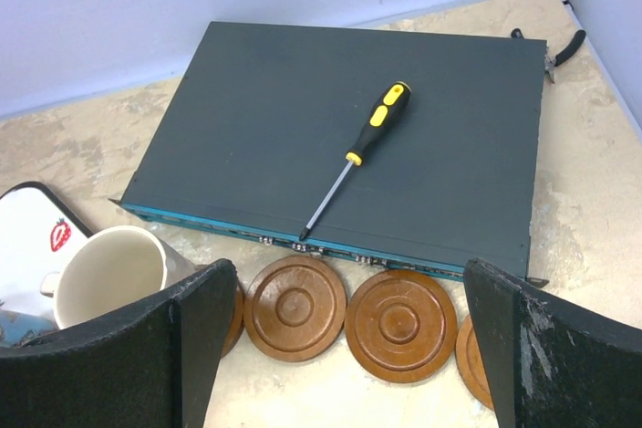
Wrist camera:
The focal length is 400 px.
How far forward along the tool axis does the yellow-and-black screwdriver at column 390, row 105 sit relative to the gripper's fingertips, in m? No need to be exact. 0.27 m
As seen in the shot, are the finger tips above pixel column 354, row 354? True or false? true
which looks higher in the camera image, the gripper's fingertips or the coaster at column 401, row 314 the gripper's fingertips
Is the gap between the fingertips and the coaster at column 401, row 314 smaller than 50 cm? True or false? true
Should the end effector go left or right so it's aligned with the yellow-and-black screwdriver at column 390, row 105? right
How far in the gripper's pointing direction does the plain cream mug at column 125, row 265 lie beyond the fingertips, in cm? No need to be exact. 10 cm
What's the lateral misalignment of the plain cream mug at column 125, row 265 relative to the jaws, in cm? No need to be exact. left by 19 cm
